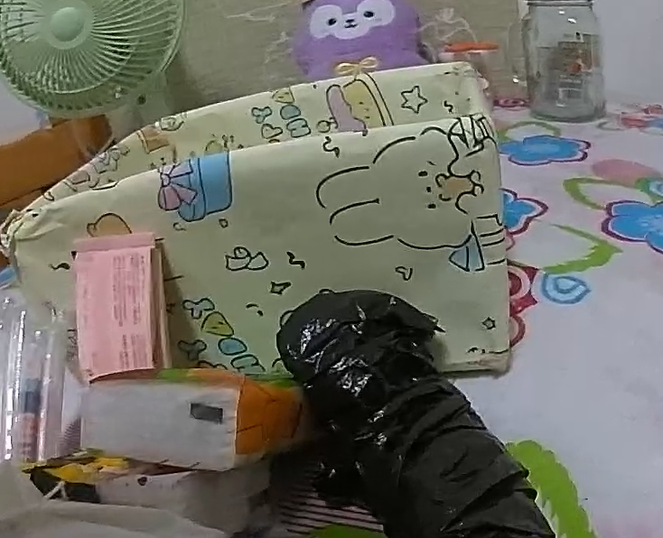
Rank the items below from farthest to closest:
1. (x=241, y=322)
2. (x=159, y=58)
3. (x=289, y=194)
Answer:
(x=159, y=58) → (x=241, y=322) → (x=289, y=194)

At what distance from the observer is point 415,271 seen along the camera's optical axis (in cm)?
18.7

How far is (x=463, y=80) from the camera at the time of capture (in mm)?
249

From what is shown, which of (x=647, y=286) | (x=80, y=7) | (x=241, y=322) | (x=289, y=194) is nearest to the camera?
(x=289, y=194)

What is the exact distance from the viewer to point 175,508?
0.416 ft

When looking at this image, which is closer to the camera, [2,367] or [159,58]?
[2,367]

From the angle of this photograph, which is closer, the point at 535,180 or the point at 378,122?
the point at 378,122

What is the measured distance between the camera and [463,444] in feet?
0.475

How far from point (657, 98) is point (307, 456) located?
66.4 centimetres

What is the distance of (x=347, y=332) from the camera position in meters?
0.164

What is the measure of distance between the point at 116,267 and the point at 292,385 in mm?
82

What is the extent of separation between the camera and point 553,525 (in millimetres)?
140

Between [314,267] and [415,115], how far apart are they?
15.0 centimetres

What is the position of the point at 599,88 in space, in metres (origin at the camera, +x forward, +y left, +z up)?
(0.501, -0.260, 0.199)

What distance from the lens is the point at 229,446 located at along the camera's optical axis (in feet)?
0.432

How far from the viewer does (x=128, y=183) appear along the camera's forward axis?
0.616 ft

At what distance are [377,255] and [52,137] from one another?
72.2 cm

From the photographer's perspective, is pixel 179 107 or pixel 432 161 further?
pixel 179 107

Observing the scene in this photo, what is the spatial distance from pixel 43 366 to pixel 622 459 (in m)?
0.210

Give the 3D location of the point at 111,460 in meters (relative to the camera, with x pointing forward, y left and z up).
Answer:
(0.141, 0.063, -0.050)

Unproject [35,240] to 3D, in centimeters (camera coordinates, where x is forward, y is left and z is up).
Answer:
(20.2, 11.8, 1.8)

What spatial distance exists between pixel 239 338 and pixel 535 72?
445 mm

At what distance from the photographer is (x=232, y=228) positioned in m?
0.191
